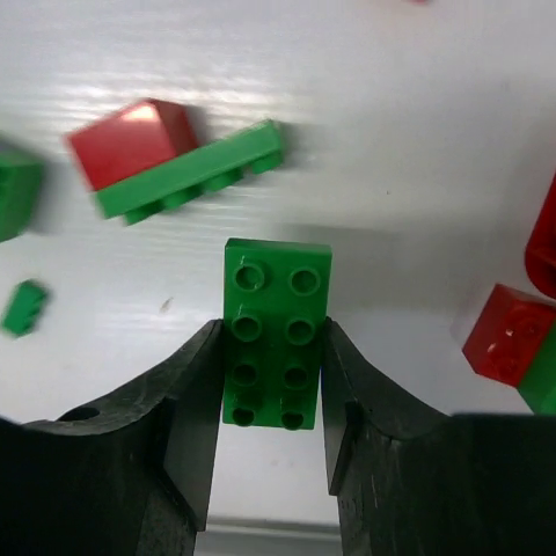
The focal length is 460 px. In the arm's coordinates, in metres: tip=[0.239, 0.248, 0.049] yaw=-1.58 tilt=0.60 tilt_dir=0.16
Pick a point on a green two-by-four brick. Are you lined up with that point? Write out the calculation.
Green two-by-four brick: pixel (277, 336)
Where the gripper would land if lowered straight down: (272, 333)
Error right in the picture ≈ 0.003 m
Error up in the picture ≈ 0.003 m
Picture right, in the arm's axes = (cos(yaw), sin(yaw)) = (cos(-1.58), sin(-1.58)) = (-0.009, -1.000)
Picture up, in the arm's axes = (-sin(yaw), cos(yaw)) = (1.000, -0.009)
Move = error right × picture right + error up × picture up = 0.003 × (-0.009, -1.000) + 0.003 × (1.000, -0.009) = (0.003, -0.003) m
Target = tip + move = (0.239, 0.248) + (0.003, -0.003) = (0.242, 0.245) m
Length of the move = √(0.003² + (-0.003)²) = 0.004 m
Lined up (within 0.02 m)? 0.004 < 0.02, so yes
